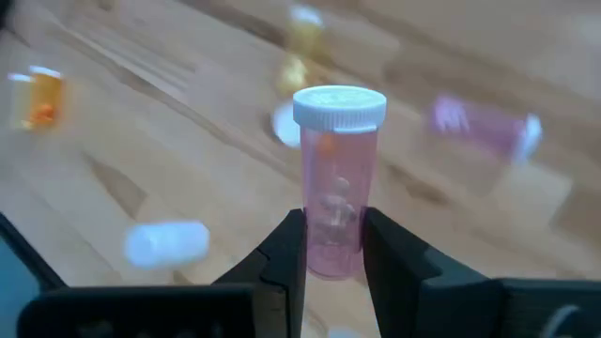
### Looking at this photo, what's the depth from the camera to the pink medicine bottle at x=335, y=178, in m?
0.093 m

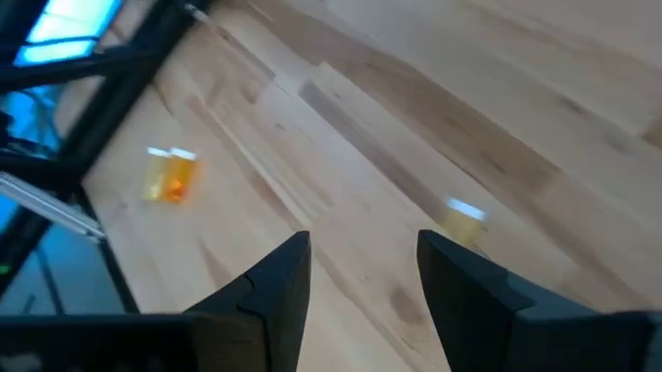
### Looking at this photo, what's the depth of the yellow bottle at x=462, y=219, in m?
0.253 m

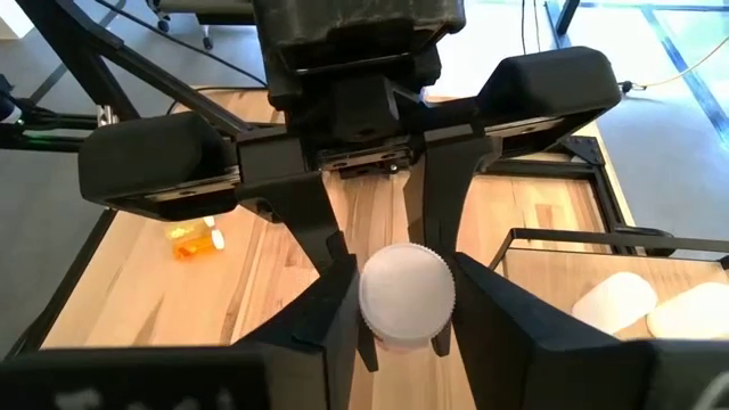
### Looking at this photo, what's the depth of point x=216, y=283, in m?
0.484 m

